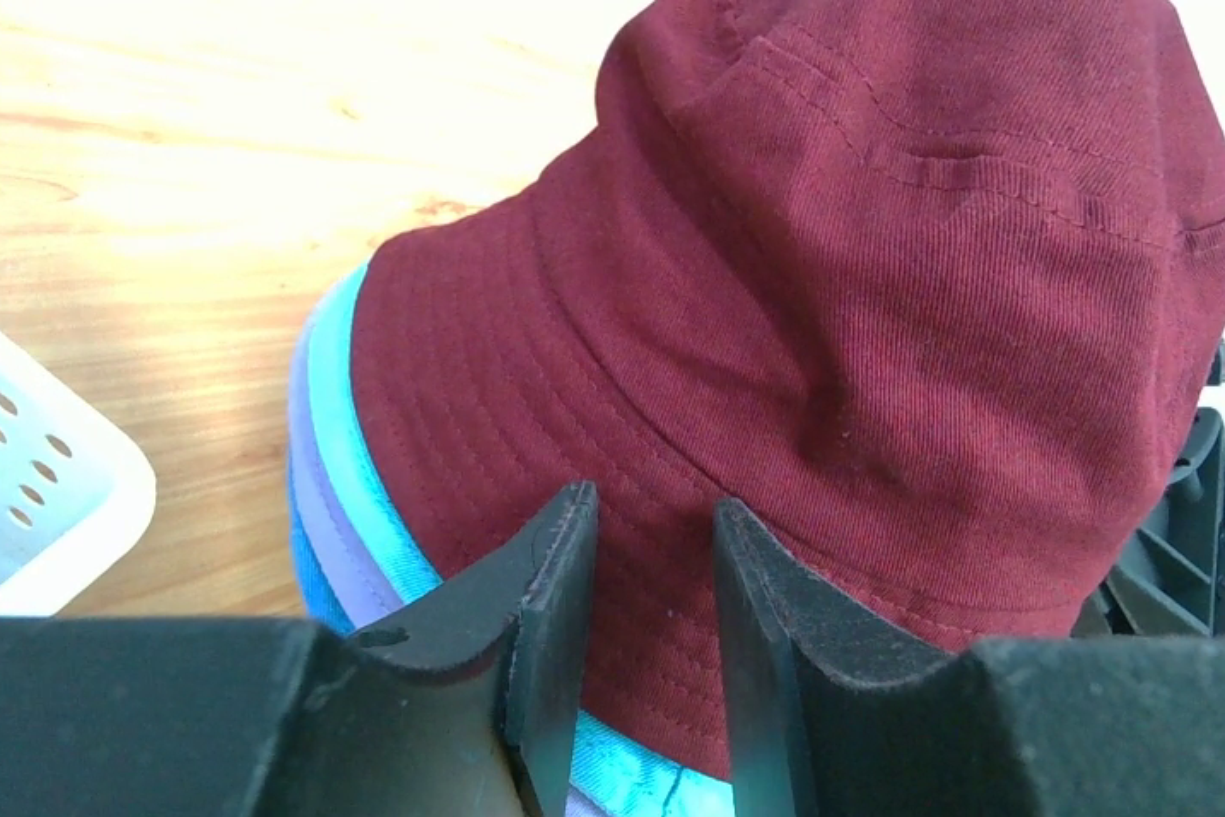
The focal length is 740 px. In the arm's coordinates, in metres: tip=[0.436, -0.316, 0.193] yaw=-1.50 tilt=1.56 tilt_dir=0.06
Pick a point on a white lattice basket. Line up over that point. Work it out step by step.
White lattice basket: at (38, 479)
Going straight down, the gripper lands at: (653, 509)
Error right in the picture ≈ -0.102 m
Error up in the picture ≈ 0.022 m
Picture right, in the arm's axes = (cos(yaw), sin(yaw)) = (cos(-1.50), sin(-1.50)) = (0.071, -0.997)
Picture up, in the arm's axes = (-sin(yaw), cos(yaw)) = (0.997, 0.071)
Move = error right × picture right + error up × picture up = -0.102 × (0.071, -0.997) + 0.022 × (0.997, 0.071) = (0.015, 0.103) m
Target = tip + move = (0.436, -0.316) + (0.015, 0.103) = (0.451, -0.213) m
Distance to move = √(0.015² + 0.103²) = 0.104 m
Lined up already (within 0.02 m)? 0.104 ≥ 0.02, so no
